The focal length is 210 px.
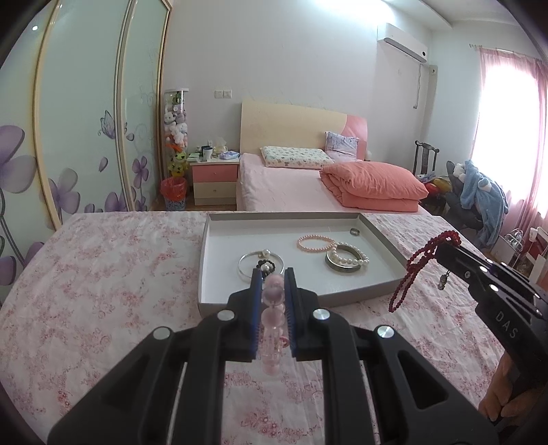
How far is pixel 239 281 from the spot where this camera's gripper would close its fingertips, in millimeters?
172

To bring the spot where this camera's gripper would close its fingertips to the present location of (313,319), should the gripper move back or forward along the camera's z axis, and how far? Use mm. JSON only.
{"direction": "back", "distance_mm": 59}

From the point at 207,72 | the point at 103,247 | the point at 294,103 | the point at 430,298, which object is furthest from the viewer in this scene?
the point at 294,103

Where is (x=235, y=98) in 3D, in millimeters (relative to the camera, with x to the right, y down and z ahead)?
(-394, -1293, 1879)

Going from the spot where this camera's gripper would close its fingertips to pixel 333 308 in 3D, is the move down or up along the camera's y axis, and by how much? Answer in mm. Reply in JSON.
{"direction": "down", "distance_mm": 80}

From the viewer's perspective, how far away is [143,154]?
1551mm

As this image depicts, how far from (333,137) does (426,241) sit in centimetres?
193.8

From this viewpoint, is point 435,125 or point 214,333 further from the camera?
point 435,125

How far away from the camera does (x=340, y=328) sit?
2.57 inches

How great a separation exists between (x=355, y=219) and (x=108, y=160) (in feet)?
4.74

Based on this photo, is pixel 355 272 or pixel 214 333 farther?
pixel 355 272

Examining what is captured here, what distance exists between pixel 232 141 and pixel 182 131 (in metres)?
0.56

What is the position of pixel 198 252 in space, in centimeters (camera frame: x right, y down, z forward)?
(-12.6, 4.9, 33.7)

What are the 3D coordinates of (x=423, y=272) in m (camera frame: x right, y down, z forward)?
(0.293, 0.096, 0.327)

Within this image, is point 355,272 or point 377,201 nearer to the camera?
point 355,272

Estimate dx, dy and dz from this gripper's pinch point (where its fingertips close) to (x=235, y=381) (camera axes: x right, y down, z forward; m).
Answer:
(-0.037, 0.124, 0.036)

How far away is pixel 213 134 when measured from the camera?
6.678ft

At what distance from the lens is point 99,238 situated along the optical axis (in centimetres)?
32.6

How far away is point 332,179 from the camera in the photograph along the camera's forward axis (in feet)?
5.01

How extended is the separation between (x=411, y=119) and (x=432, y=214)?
1.42 meters

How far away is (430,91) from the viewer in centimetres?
199.5

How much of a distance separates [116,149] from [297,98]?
5.951ft

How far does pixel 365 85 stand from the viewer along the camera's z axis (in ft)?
6.47

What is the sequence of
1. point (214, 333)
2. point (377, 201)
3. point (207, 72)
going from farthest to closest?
point (207, 72) > point (377, 201) > point (214, 333)

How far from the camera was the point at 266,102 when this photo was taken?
1.96 metres

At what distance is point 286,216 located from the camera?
1.369 ft

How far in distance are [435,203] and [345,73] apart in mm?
1834
